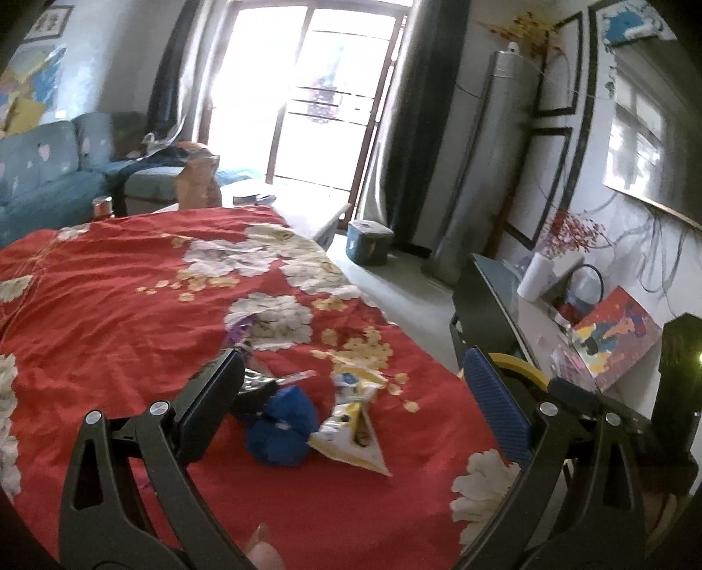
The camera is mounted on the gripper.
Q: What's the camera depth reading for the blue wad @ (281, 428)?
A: 18.9 centimeters
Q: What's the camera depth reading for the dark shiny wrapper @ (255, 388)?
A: 18.7 centimeters
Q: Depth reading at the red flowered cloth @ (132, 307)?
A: 25.9 centimeters
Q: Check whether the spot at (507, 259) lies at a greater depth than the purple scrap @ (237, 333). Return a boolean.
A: true
